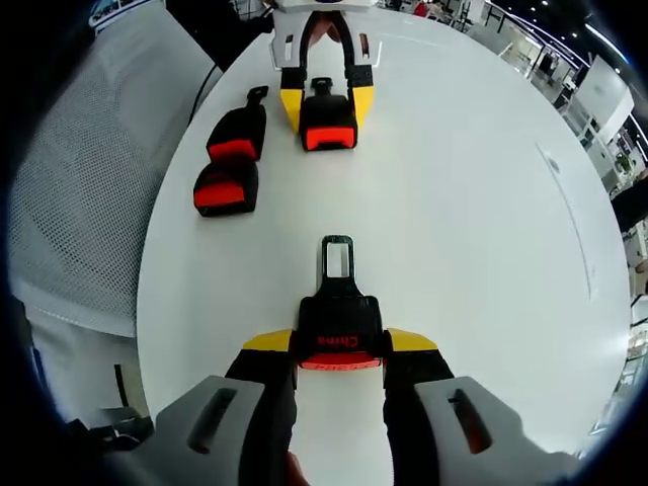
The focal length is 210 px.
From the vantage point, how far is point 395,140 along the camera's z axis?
200mm

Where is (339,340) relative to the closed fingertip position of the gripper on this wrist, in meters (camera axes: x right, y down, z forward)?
(0.001, -0.008, -0.017)

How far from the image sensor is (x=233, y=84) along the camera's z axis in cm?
25.1

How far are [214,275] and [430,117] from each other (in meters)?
0.299

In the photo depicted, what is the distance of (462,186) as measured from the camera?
18.3 centimetres

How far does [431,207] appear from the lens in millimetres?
172

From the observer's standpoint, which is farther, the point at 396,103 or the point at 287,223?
the point at 396,103

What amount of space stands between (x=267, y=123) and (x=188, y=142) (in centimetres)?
10.4

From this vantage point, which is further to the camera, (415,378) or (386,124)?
(386,124)

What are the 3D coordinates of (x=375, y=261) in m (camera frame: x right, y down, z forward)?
(0.032, 0.014, 0.152)

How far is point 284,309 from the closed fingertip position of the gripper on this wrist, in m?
0.041

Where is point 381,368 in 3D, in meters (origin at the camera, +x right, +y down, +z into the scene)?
(0.034, 0.085, 0.124)

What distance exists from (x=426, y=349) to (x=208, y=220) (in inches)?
7.07

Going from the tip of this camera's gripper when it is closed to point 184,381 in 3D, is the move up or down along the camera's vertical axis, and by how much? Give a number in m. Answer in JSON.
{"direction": "down", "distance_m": 0.046}

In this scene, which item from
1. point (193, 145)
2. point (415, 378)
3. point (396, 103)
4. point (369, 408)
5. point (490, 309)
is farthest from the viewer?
point (396, 103)

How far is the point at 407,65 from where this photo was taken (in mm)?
291

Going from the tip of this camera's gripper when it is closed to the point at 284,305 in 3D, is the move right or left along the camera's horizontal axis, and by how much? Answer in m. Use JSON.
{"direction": "left", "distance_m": 0.036}

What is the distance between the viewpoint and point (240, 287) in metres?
0.142

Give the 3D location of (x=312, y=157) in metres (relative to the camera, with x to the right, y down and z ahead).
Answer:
(-0.017, -0.078, 0.186)

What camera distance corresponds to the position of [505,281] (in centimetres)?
14.9

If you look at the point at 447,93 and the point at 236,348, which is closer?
the point at 236,348

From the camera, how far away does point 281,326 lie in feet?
0.439

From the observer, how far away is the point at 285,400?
60mm

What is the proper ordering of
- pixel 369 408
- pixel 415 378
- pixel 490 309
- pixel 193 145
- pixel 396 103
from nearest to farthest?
pixel 415 378 → pixel 369 408 → pixel 490 309 → pixel 193 145 → pixel 396 103

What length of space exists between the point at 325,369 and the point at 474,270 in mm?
141

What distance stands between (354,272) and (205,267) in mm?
114
